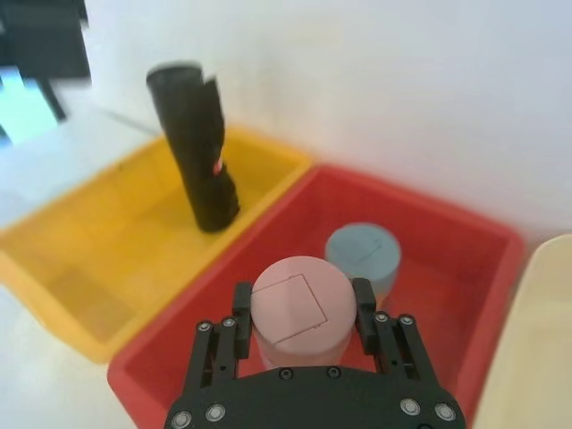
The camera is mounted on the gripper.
Pixel [261, 138] appears at a camera distance of 15 inches.
The depth at the held cup @ [299, 308] is 6 inches.
As far as I can tell, pixel [232, 416] is 4 inches from the camera.
From the lens, pixel [407, 172] is about 12 inches away.
In this image, the depth of pixel [488, 68] is roughly 9 inches.
Pixel [313, 31] is at a depth of 11 inches.
In the depth comparison of pixel [407, 332] and pixel [90, 224], the closer one is pixel [407, 332].
